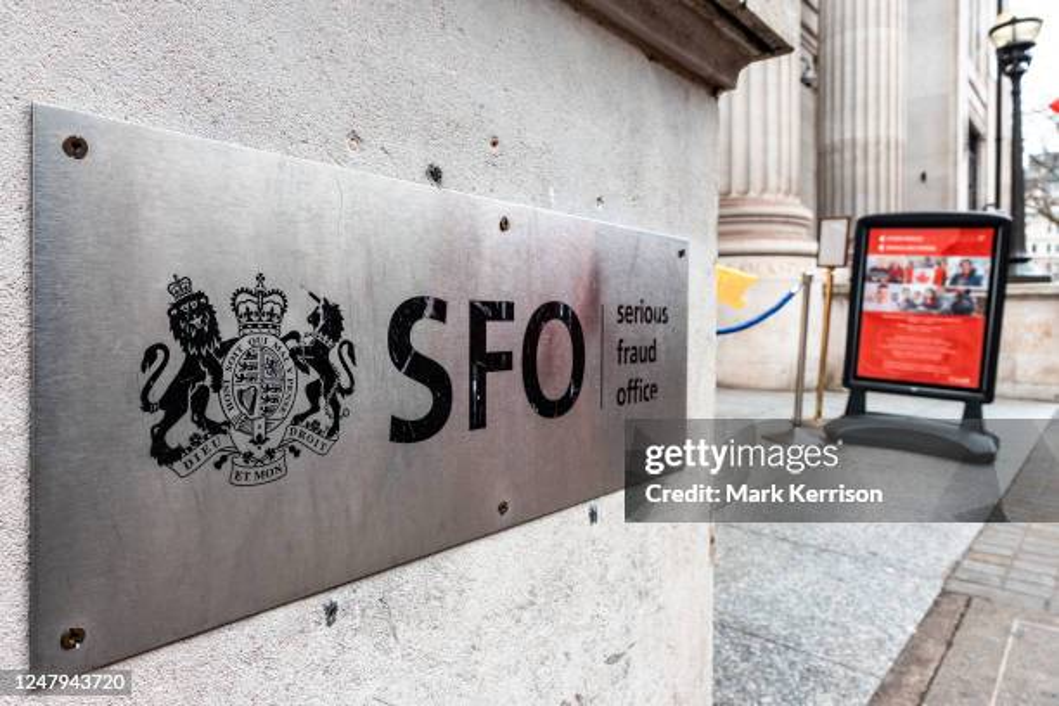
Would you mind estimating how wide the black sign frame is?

roughly 2.7 ft

